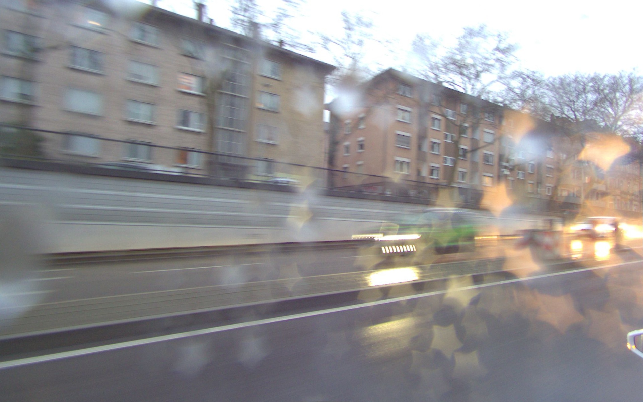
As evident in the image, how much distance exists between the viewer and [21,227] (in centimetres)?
1006

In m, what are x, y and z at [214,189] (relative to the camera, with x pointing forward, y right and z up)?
(12.95, -4.30, 0.52)

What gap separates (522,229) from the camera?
361 inches

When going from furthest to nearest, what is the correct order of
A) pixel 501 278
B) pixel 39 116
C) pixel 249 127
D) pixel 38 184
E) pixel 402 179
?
pixel 402 179, pixel 249 127, pixel 39 116, pixel 38 184, pixel 501 278

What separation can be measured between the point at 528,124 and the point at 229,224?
1067cm

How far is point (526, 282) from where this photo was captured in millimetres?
8868

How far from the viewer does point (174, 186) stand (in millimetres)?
12248

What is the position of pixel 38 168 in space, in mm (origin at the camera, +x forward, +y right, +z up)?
(10283, -8904, 1061)

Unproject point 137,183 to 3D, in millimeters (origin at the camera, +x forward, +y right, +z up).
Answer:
(11614, -6556, 682)

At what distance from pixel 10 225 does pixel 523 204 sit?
15.0 m

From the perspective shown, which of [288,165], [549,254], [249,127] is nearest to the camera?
[549,254]

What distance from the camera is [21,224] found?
10.0 m

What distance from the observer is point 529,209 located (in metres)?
9.06

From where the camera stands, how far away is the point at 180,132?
2506cm

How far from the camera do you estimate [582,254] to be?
9.67 meters

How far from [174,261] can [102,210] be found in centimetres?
285

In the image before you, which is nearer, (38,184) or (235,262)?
(38,184)

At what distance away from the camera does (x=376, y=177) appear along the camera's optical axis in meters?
36.1

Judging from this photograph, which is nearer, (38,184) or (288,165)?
(38,184)

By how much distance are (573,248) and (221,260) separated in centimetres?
1171

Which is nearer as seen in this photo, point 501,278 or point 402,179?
point 501,278

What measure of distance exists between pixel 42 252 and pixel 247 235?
21.3 ft

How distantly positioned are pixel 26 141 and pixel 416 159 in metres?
34.0
